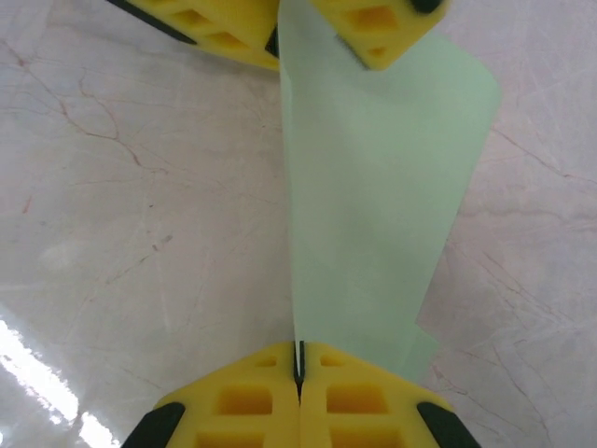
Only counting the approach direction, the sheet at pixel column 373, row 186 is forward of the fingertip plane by 5.4 cm.
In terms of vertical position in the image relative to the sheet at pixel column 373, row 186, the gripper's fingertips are further down.
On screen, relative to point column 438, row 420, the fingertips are higher.
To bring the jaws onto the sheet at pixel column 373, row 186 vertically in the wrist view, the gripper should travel 2.8 cm up.
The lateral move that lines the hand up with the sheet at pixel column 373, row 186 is 2.6 cm right.
